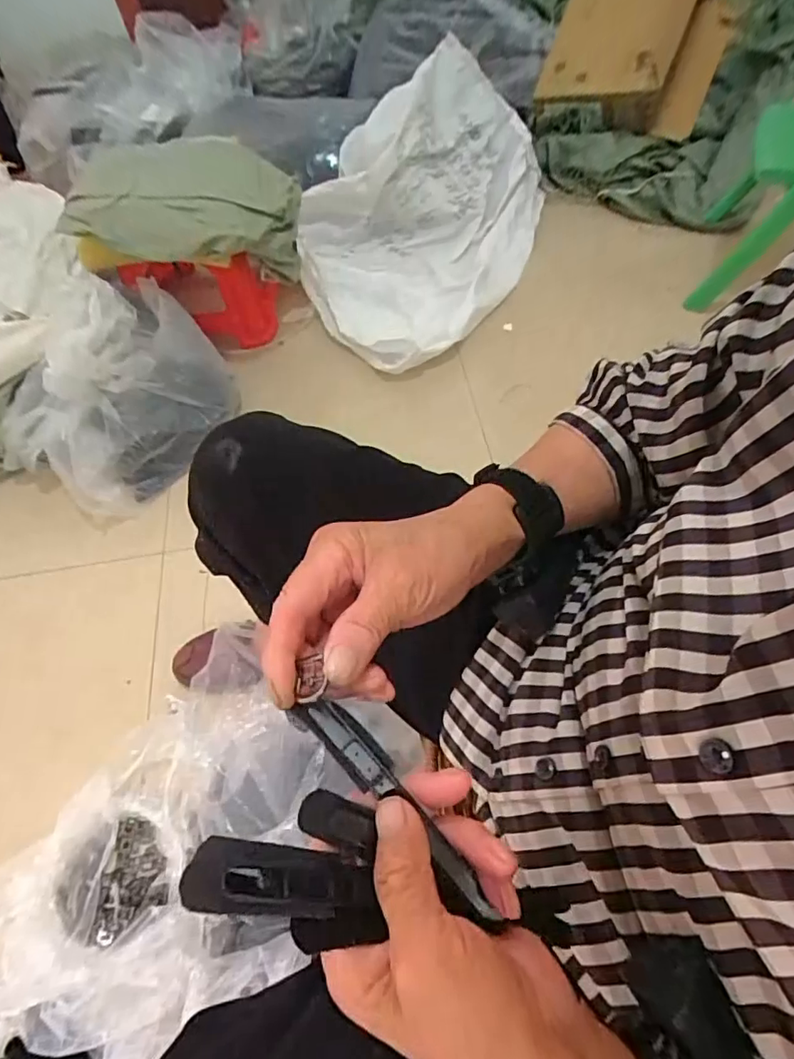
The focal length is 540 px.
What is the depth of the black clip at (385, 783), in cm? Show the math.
Edge pixels: (302, 703), (505, 926)
Physical span ~ 12.7 cm
Span in the image = sqrt((505 - 302)**2 + (926 - 703)**2) = 302 px
Depth = focal length * physical span / span in the image = 540 * 12.7 / 302 = 22.7 cm
